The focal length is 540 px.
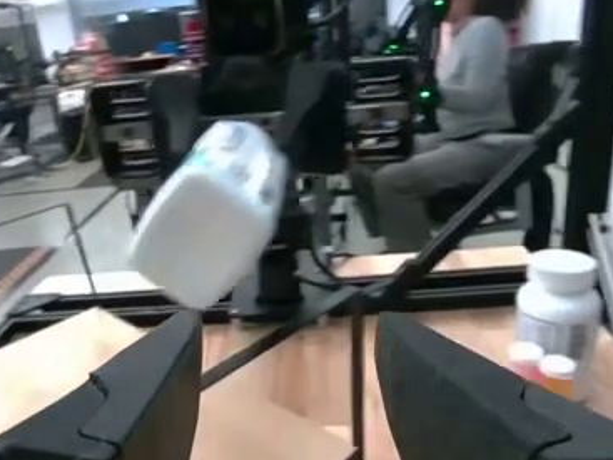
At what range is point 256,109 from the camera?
1.059 ft

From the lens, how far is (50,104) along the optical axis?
5.042 m

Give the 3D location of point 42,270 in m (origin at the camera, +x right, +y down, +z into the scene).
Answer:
(-1.582, 0.239, 3.080)

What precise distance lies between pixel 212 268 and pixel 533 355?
1.326 feet

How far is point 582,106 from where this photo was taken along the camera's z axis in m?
0.595

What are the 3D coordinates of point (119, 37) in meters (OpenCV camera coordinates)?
(-1.754, -1.797, 4.924)

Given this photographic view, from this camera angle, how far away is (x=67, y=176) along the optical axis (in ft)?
16.505

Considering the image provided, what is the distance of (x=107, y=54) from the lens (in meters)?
4.948

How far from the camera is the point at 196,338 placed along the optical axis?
91mm

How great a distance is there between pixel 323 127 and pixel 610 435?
252 millimetres

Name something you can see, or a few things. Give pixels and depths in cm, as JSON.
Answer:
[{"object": "person", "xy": [471, 56], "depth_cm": 191.2}]

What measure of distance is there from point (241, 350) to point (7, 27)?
533.6cm

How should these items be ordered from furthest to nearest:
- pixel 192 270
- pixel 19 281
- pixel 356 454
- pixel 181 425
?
1. pixel 19 281
2. pixel 356 454
3. pixel 192 270
4. pixel 181 425

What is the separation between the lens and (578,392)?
0.504 m

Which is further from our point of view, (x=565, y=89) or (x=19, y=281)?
(x=19, y=281)

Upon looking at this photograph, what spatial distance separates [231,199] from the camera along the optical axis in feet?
0.523

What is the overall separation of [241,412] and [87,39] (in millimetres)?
5235

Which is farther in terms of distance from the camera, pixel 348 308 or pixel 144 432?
pixel 348 308
